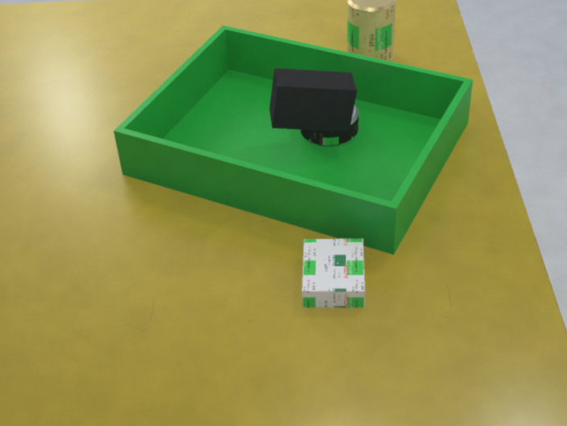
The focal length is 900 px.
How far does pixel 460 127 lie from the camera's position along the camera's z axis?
4.172 feet

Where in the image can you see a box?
(312, 99)

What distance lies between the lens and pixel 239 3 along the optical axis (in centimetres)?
160.9

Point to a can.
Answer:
(371, 22)

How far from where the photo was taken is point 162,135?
1.304 meters

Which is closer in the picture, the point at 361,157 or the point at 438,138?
the point at 438,138

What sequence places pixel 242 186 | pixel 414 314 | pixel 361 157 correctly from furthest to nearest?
pixel 361 157
pixel 242 186
pixel 414 314

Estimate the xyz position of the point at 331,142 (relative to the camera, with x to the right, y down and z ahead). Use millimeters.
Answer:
(67, -99, 1268)

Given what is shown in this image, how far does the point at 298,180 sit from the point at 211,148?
0.717 feet

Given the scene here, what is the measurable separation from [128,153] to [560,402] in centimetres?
63.5

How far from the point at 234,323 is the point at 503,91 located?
1.790 metres

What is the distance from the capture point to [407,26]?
1526 mm

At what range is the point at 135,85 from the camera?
4.669ft

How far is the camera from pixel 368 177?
1221 mm

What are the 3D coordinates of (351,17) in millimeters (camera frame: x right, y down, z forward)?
(103, -298, 1380)

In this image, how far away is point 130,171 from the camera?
1242mm

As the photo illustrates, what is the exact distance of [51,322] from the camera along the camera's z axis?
1051 mm

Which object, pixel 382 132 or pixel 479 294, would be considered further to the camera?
pixel 382 132

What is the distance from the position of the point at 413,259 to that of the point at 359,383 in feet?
0.664
